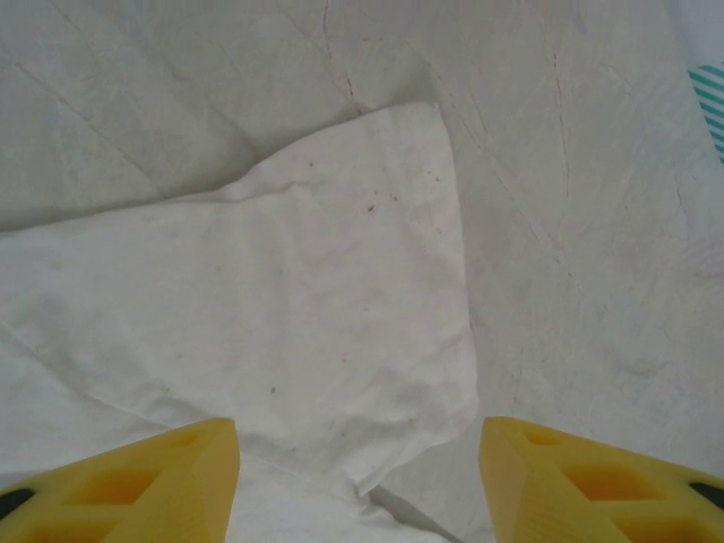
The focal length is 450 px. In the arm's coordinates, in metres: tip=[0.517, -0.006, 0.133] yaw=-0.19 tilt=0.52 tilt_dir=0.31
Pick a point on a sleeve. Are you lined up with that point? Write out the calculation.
Sleeve: pixel (304, 304)
Going straight down, the gripper lands at: (241, 309)
Error right in the picture ≈ 0.028 m
Error up in the picture ≈ -0.002 m
Picture right, in the arm's axes = (cos(yaw), sin(yaw)) = (cos(-0.19), sin(-0.19)) = (0.982, -0.189)
Picture up, in the arm's axes = (-sin(yaw), cos(yaw)) = (0.189, 0.982)
Move = error right * picture right + error up * picture up = 0.028 * (0.982, -0.189) + (-0.002) * (0.189, 0.982) = (0.027, -0.007) m
Target = tip + move = (0.517, -0.006) + (0.027, -0.007) = (0.544, -0.013) m
Distance to move = sqrt(0.027^2 + (-0.007)^2) = 0.028 m
Lined up (within 0.02 m)? 0.028 >= 0.02, so no
